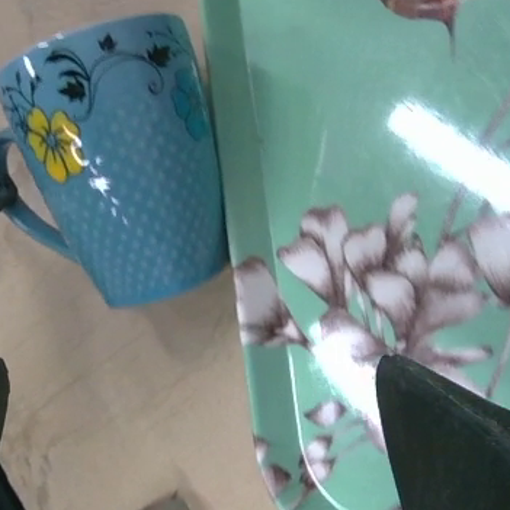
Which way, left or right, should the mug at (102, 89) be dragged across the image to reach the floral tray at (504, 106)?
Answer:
right
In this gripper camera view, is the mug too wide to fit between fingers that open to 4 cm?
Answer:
yes
